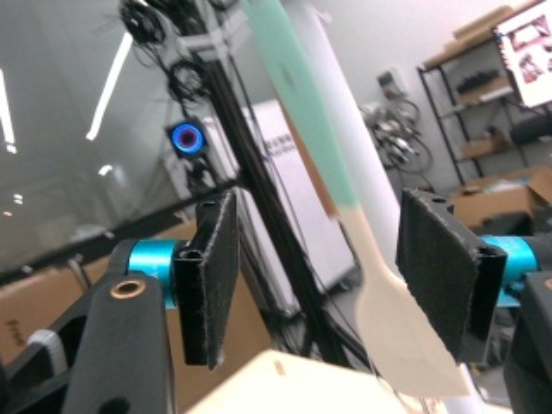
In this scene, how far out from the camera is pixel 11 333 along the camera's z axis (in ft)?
5.363

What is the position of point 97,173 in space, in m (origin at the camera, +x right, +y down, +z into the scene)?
(-1.241, -0.234, 2.619)

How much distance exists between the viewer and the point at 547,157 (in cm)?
257.0

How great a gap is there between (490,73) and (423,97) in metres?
0.547

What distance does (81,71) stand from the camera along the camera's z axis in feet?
8.678

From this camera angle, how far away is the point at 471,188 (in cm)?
265.8

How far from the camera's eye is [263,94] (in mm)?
3181

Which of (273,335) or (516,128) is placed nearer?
(273,335)

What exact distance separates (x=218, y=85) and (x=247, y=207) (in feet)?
1.679

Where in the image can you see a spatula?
[364, 285]

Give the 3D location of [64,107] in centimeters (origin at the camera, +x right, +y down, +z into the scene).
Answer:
(-144.0, -67.7, 256.1)

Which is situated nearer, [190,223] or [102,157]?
[190,223]

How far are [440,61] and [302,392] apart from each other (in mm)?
2864

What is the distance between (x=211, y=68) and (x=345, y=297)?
5.561 feet

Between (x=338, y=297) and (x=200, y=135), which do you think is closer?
(x=200, y=135)

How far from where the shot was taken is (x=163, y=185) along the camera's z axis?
2.841m

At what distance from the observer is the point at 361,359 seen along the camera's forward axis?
4.905 feet

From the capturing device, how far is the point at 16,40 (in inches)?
97.14
